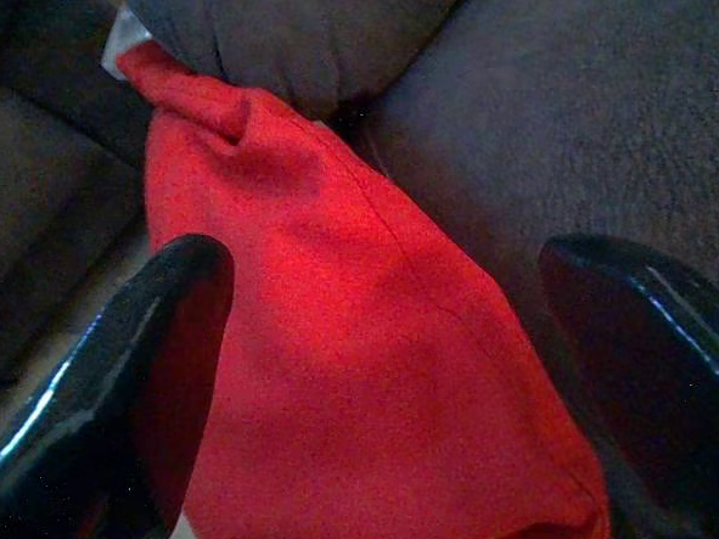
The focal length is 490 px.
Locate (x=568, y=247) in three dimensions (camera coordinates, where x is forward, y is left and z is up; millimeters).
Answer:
(91, -39, 4)

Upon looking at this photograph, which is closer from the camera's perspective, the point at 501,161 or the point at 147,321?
the point at 147,321

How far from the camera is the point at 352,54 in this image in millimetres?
224

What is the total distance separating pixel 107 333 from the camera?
2.53 inches

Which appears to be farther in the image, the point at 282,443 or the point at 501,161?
the point at 501,161

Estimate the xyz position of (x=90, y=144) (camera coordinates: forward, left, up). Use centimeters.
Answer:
(88.4, 48.8, 22.8)

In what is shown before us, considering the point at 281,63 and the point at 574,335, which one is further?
the point at 281,63

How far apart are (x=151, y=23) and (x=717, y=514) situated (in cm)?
27.6

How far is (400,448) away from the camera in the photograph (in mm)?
148

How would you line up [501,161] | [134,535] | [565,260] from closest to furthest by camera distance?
[134,535] < [565,260] < [501,161]

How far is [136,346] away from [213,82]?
0.206 meters

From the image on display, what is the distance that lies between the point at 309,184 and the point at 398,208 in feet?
0.118

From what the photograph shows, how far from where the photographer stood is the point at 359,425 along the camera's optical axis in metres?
0.153

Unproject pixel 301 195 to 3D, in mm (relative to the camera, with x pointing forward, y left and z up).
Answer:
(187, 22, 28)

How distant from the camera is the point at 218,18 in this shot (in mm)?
218

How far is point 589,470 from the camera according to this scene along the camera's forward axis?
12.6 centimetres

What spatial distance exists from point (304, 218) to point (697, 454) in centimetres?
14.0

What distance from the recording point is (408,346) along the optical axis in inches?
6.08

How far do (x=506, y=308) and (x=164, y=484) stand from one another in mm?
111

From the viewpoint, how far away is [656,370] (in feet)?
0.233

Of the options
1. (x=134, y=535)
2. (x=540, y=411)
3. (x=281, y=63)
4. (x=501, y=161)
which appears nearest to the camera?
(x=134, y=535)

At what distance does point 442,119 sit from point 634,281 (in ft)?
0.535

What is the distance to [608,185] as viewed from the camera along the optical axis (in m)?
0.158
